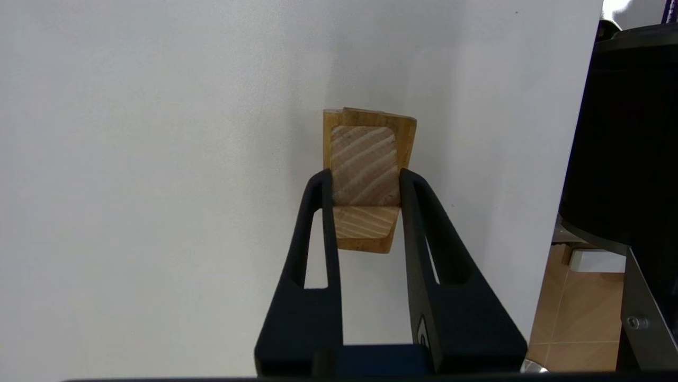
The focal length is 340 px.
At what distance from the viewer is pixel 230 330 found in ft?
0.69

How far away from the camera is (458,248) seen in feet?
0.30

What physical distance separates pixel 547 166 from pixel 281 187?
0.15 meters

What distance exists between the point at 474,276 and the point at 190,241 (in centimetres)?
15.8

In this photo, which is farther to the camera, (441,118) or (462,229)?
(462,229)

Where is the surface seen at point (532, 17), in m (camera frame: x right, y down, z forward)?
(0.093, -0.087, 0.166)

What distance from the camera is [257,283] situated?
0.20 metres

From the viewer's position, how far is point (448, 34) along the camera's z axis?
166 mm

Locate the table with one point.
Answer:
(158, 158)

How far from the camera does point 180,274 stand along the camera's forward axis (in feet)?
0.64

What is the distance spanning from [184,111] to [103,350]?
15.8cm

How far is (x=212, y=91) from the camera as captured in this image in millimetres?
166

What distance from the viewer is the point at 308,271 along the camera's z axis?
0.20 m

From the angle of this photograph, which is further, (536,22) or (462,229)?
(462,229)

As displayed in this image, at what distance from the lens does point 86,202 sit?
178 millimetres

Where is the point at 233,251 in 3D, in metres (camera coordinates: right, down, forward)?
(-0.062, 0.032, 0.193)

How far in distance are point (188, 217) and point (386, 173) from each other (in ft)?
0.39

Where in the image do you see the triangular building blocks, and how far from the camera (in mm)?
[365,164], 125 mm
